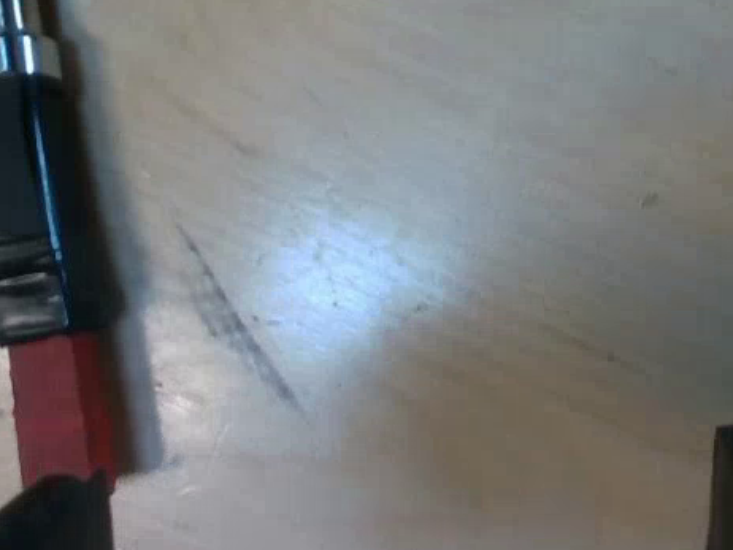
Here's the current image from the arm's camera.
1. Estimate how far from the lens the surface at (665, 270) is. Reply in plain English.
In camera coordinates, the surface at (665, 270) has a depth of 26.9 cm.
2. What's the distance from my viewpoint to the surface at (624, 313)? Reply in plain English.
The depth of the surface at (624, 313) is 27.0 cm.
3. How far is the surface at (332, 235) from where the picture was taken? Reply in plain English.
The distance from the camera to the surface at (332, 235) is 28.0 cm.
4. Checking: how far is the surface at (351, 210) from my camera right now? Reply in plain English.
The surface at (351, 210) is at a depth of 27.9 cm.
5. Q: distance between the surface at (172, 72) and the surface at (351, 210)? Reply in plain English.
The 3D distance between the surface at (172, 72) and the surface at (351, 210) comes to 6.6 cm.
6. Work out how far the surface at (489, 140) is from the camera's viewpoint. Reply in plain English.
By my estimate, the surface at (489, 140) is 27.4 cm from the camera.
